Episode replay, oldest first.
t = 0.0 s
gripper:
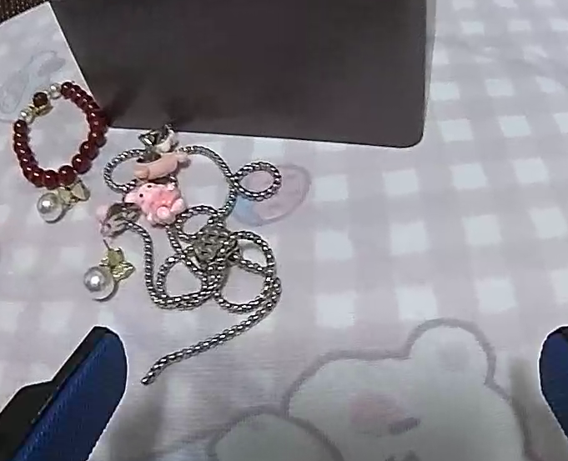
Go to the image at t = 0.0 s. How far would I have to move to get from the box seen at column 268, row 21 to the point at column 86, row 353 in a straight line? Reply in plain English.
The distance separating the box seen at column 268, row 21 and the point at column 86, row 353 is roughly 0.113 m.
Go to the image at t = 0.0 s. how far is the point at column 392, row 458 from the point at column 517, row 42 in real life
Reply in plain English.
Between the point at column 517, row 42 and the point at column 392, row 458, the distance is 0.192 m.
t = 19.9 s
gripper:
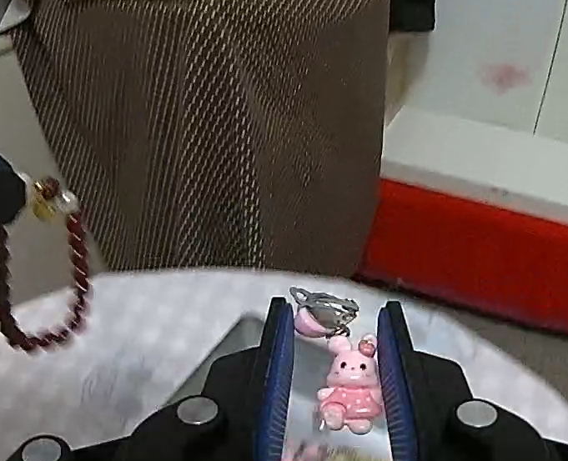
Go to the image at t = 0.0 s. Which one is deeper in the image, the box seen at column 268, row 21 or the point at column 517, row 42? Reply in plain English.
Out of the point at column 517, row 42 and the box seen at column 268, row 21, the one further from the camera is the point at column 517, row 42.
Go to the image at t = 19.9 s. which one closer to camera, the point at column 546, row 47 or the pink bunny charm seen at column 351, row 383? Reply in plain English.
Out of the point at column 546, row 47 and the pink bunny charm seen at column 351, row 383, closest to the camera is the pink bunny charm seen at column 351, row 383.
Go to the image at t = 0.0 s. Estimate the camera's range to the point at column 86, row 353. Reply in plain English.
Relative to the camera, the point at column 86, row 353 sits at a depth of 0.100 m.
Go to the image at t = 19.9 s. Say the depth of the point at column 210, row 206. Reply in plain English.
The camera sees the point at column 210, row 206 at a depth of 0.729 m.
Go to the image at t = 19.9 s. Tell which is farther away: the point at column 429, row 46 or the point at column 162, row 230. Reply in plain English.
Checking the point at column 429, row 46 against the point at column 162, row 230, the farther from the camera turns out to be the point at column 429, row 46.
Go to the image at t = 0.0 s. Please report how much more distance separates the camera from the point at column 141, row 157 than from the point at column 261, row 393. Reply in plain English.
How much farther the point at column 141, row 157 is than the point at column 261, row 393 from the camera: 0.062 m.
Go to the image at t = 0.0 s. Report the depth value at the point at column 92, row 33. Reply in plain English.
Measured from the camera, the point at column 92, row 33 is 0.179 m away.
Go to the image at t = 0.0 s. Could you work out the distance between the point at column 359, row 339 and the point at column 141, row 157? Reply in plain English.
Taking depth into account, the point at column 359, row 339 and the point at column 141, row 157 are 0.115 m apart.
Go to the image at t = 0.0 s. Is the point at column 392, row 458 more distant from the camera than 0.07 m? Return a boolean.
True
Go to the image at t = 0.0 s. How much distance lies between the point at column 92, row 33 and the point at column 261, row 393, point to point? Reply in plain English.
The point at column 261, row 393 lies at a distance from the point at column 92, row 33 of about 0.143 m.
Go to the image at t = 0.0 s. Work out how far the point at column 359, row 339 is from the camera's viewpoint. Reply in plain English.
The camera sees the point at column 359, row 339 at a depth of 0.145 m.
